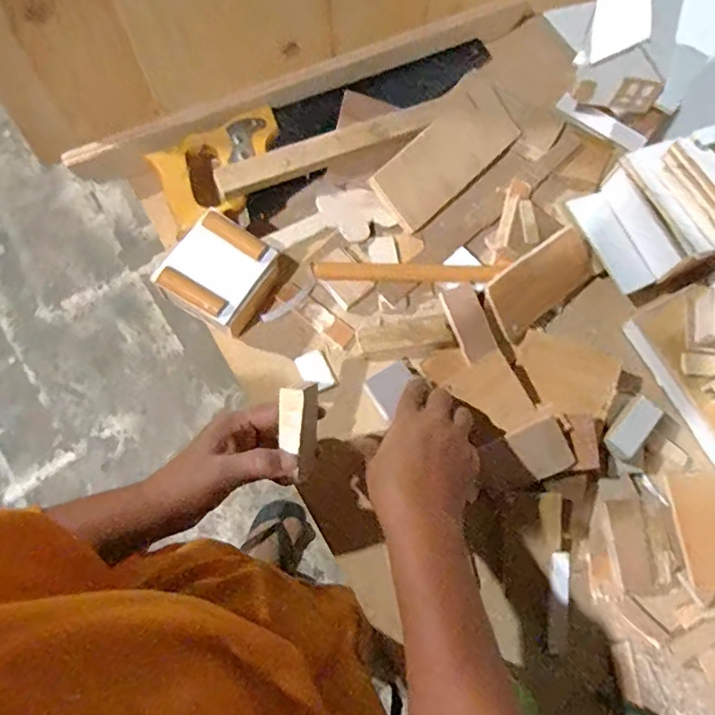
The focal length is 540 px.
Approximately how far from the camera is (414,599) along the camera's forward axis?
0.363 m

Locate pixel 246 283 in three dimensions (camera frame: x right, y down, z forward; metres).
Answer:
(-0.102, -0.068, 0.496)

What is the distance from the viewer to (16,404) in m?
1.374

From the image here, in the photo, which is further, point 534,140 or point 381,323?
point 534,140

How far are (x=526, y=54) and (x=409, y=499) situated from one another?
605mm

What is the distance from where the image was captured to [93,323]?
1.442 metres

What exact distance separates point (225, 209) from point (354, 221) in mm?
133

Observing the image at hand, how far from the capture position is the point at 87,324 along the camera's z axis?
144.4 cm

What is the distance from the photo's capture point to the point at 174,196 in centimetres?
54.2

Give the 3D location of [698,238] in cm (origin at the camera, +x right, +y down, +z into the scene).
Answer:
(33.3, -11.7, 52.5)

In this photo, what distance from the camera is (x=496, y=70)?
2.215ft

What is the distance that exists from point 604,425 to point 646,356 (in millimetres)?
99

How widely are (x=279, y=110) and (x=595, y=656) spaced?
62.1 centimetres

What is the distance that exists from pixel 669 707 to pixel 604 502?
17.4 cm

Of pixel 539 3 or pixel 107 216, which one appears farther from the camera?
pixel 107 216

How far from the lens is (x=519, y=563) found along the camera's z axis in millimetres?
479

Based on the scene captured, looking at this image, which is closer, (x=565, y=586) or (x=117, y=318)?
(x=565, y=586)

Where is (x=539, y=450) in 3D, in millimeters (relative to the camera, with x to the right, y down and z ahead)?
(165, 84, 486)

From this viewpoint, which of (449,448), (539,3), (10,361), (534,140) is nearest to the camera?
(449,448)

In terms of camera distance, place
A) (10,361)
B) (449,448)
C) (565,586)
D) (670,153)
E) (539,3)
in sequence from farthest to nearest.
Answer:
1. (10,361)
2. (539,3)
3. (670,153)
4. (565,586)
5. (449,448)

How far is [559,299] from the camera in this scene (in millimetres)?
557

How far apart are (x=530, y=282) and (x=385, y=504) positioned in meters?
0.277

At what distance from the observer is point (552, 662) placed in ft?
1.506
